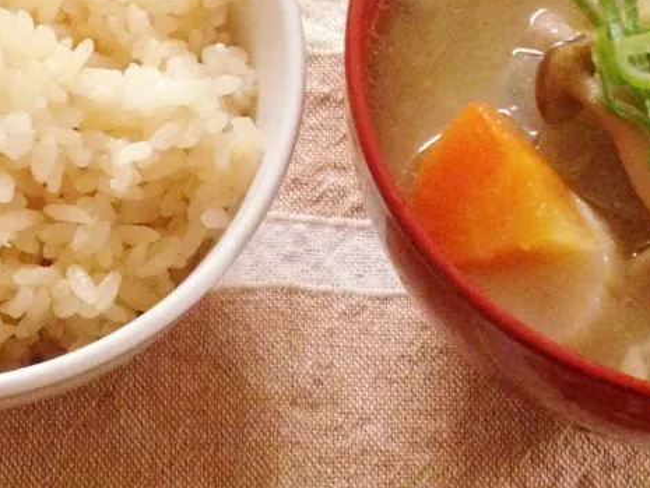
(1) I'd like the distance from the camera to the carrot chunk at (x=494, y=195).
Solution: 297 mm
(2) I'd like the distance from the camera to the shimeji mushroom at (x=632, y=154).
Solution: 300 mm
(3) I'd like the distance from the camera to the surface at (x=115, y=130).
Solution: 316 mm
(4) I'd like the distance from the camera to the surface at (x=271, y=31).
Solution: 326 mm
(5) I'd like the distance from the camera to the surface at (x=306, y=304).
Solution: 352 mm
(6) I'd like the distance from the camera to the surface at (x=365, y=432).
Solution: 338 mm
